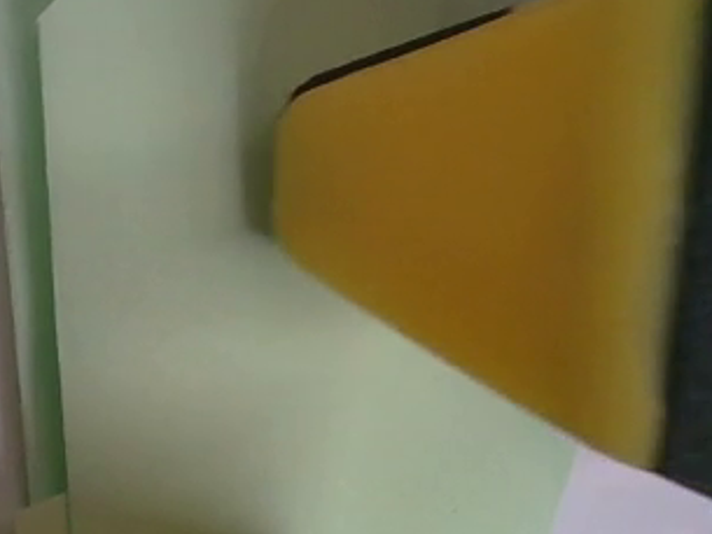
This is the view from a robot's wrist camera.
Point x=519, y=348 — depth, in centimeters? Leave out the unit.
6.9
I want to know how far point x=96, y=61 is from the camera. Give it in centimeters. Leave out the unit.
8.8
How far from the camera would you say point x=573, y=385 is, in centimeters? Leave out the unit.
6.7
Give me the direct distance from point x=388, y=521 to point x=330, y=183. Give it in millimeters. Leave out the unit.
50
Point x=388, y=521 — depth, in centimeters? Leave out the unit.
11.2
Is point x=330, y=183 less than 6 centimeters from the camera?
nope
